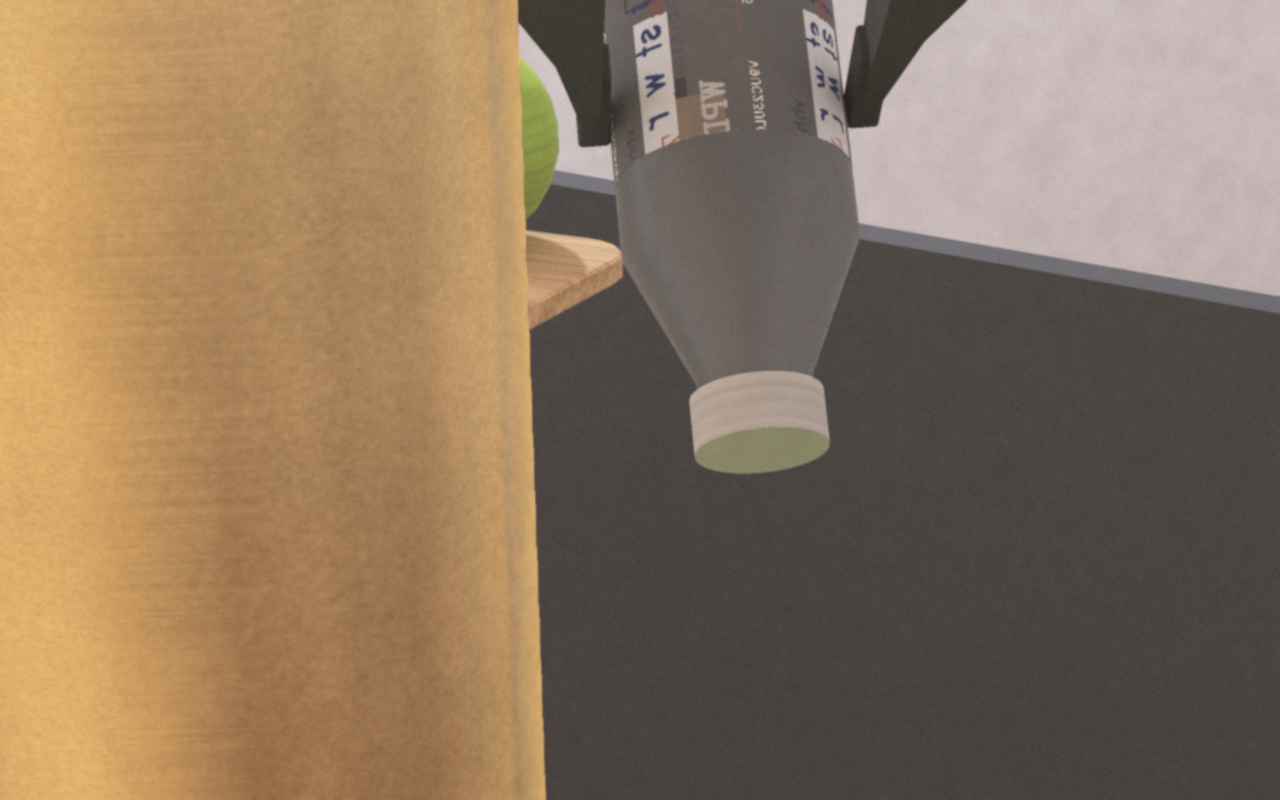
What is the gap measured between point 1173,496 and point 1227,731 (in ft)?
0.29

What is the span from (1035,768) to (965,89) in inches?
132.10

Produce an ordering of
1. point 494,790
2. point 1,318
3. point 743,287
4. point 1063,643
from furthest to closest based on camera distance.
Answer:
point 1063,643, point 743,287, point 494,790, point 1,318

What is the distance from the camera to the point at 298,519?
0.36 meters

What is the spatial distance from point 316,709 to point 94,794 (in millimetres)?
30

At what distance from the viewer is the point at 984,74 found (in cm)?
445.9

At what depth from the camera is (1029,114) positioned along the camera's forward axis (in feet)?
14.79

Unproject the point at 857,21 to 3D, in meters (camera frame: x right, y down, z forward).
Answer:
(0.311, -0.541, 4.350)

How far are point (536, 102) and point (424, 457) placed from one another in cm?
55.1

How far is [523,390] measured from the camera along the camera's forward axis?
39.1cm

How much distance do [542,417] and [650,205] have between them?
0.60 m

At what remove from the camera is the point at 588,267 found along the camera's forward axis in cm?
90.9

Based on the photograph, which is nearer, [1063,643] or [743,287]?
[743,287]

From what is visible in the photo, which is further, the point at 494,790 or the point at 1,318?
the point at 494,790

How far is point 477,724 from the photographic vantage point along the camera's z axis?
38.7 centimetres

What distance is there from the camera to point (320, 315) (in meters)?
0.35

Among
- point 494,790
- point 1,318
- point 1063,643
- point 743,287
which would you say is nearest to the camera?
point 1,318

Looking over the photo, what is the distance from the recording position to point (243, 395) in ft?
1.15

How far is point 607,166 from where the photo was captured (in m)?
4.26

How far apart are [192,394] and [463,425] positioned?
0.04m

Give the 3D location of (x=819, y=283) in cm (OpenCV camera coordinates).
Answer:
(4.0, -2.6, 67.3)

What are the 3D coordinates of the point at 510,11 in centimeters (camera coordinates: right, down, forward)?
(-1.6, -4.8, 37.3)

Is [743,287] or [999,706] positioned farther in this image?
[999,706]
